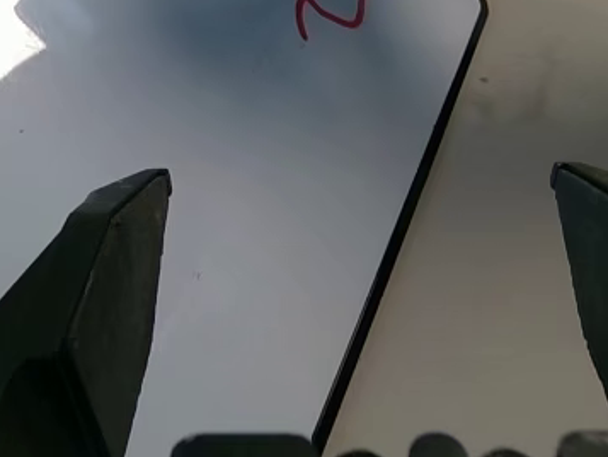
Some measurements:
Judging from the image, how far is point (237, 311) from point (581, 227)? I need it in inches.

4 in

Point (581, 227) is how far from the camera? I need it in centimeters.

11 cm

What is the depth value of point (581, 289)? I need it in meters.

0.11 m

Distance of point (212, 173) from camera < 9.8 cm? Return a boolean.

false

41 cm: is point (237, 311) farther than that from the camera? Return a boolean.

false

